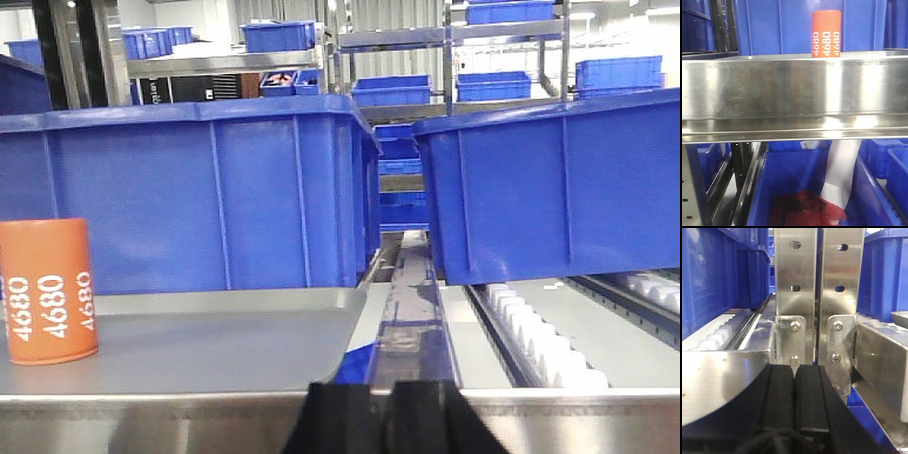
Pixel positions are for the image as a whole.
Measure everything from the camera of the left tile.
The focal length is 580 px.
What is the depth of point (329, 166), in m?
0.46
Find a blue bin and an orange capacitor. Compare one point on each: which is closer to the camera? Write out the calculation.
Blue bin: pixel (177, 200), depth ≈ 47.1 cm
Orange capacitor: pixel (50, 293), depth ≈ 32.5 cm
Depths: 32.5 < 47.1
Answer: orange capacitor
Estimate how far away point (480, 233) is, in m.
0.59
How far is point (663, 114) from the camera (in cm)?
55.4
